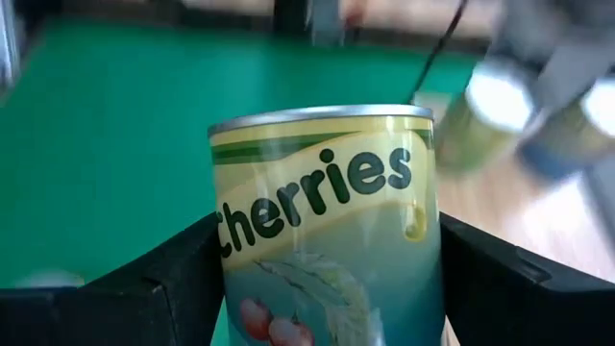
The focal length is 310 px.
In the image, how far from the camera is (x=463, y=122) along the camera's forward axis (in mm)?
286

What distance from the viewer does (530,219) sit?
32.5cm

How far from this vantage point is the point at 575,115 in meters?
0.294

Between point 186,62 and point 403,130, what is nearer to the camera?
point 403,130

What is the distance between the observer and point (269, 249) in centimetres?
7.2

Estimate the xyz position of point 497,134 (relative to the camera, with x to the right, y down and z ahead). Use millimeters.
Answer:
(169, -32, 276)

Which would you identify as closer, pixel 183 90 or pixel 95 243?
pixel 95 243

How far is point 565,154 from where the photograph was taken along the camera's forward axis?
1.046 feet

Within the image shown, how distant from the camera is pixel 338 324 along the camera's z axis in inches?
2.68

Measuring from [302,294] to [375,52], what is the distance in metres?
0.481

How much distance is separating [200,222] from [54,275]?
299 millimetres

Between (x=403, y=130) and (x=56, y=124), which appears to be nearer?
(x=403, y=130)

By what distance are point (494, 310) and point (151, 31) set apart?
529 millimetres

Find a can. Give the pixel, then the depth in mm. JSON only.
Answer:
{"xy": [327, 226], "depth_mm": 69}

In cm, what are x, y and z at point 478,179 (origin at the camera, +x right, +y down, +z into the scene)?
(18.7, 1.0, 34.2)

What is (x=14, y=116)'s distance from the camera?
364 millimetres

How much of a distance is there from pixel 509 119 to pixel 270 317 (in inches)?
10.61

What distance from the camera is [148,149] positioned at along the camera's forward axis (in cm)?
36.3
